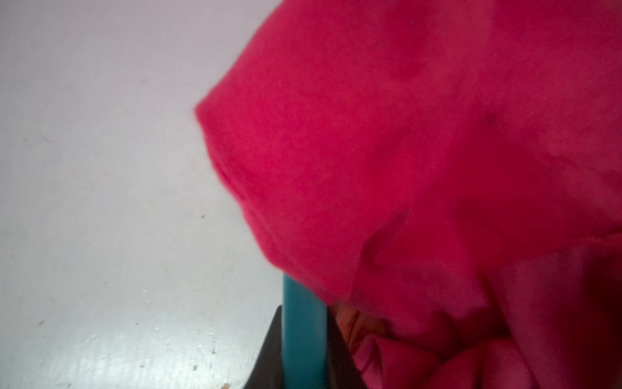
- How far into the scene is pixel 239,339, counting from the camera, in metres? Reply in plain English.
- The depth is 0.164 meters.
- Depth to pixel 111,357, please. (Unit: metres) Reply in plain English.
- The depth is 0.152 meters.
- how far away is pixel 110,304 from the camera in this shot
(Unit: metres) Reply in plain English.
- Approximately 0.154 meters.
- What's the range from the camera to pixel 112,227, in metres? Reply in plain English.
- It's about 0.158 meters away.
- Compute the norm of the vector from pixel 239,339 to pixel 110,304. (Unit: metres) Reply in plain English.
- Around 0.093 meters.
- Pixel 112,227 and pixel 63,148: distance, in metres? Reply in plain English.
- Roughly 0.064 meters in a straight line.
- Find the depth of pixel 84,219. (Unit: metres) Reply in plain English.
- Close to 0.156 meters.
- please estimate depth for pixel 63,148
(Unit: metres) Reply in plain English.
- About 0.158 meters from the camera.
